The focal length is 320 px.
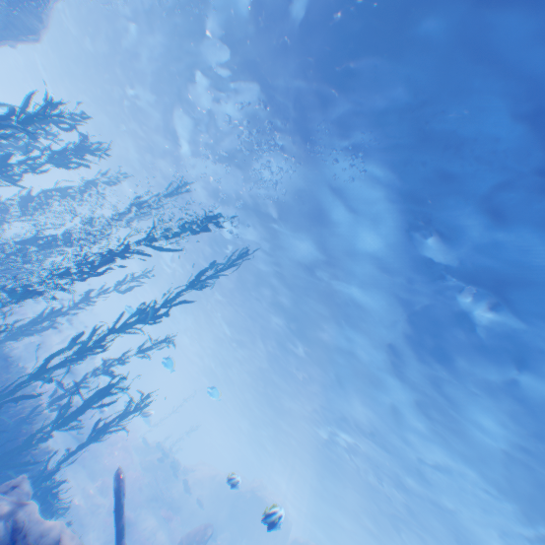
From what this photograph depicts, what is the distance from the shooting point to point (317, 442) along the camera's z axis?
25.6 m

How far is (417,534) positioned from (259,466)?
1280 inches

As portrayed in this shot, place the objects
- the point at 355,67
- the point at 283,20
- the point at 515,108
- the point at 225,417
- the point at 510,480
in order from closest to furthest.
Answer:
the point at 515,108 → the point at 355,67 → the point at 283,20 → the point at 510,480 → the point at 225,417

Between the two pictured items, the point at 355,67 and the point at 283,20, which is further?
the point at 283,20

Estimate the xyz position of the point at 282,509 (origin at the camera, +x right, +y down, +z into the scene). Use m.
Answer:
(0.24, 5.46, 7.27)

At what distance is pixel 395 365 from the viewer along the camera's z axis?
1393 centimetres

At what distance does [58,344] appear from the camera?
24.7m

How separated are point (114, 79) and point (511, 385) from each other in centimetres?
2730

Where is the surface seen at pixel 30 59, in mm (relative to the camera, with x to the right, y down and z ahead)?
(-25365, -22345, 34504)

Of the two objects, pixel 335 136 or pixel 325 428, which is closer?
pixel 335 136

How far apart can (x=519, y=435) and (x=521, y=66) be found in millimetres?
11548

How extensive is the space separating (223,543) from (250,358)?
1337 centimetres

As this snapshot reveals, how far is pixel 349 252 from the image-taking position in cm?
1281

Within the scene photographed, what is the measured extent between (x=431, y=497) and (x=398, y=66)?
2047 centimetres

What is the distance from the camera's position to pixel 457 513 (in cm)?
1573

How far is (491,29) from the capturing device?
652 centimetres

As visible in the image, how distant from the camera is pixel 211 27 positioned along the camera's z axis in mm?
12690

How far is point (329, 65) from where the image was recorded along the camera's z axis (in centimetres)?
968

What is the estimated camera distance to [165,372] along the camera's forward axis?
78.5m

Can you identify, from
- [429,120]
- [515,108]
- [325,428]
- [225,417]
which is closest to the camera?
[515,108]

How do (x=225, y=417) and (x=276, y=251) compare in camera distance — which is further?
(x=225, y=417)

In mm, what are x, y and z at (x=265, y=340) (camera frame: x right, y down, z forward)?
(-467, 5071, 23533)

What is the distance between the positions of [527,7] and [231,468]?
283ft
